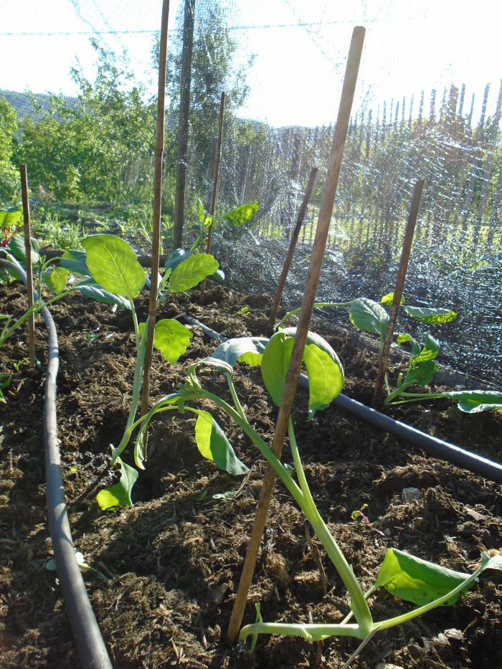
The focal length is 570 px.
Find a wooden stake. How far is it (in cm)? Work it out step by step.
Pixel: (305, 323)
Endpoints: (236, 637), (361, 26)
Size in pixels = sqrt((361 - 236)^2 + (637 - 26)^2) = 624 px
Physical size: about 48.4 cm
Distance from the camera = focal length * physical size / size in pixels = 570 * 48.4 / 624 = 44.2 cm
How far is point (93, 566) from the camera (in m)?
0.619
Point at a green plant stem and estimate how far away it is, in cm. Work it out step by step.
Pixel: (330, 543)
Endpoints: (290, 416), (369, 632)
Size in pixels = sqrt((369 - 290)^2 + (632 - 416)^2) = 230 px
Physical size: about 19.6 cm
Distance from the camera = focal length * physical size / size in pixels = 570 * 19.6 / 230 = 48.6 cm
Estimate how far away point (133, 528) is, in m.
0.675
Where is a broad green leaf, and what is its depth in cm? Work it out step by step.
Pixel: (417, 579)
Endpoints: (380, 570), (467, 589)
Size in pixels = sqrt((467 - 380)^2 + (589 - 570)^2) = 89 px
Physical size: about 7.8 cm
Distance from the camera = focal length * physical size / size in pixels = 570 * 7.8 / 89 = 50.0 cm
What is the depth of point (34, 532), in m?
0.676
